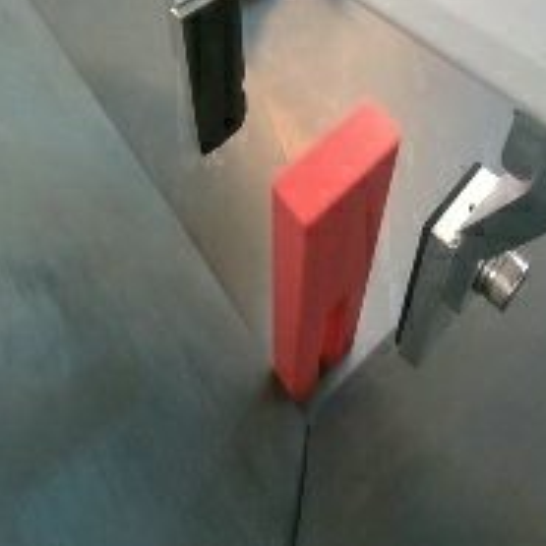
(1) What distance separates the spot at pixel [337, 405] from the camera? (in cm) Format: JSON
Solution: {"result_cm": 19.4}
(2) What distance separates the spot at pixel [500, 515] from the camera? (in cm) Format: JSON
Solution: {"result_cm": 10.9}
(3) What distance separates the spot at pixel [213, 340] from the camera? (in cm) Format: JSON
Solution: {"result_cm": 19.0}
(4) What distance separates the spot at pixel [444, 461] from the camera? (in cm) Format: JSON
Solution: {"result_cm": 13.3}
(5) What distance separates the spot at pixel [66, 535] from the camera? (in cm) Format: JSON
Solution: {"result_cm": 10.4}
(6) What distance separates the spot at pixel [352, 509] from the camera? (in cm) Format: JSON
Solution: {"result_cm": 14.0}
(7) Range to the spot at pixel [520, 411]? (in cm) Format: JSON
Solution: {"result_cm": 13.1}
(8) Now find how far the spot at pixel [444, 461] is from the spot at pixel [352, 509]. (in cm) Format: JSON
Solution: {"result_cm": 3.0}
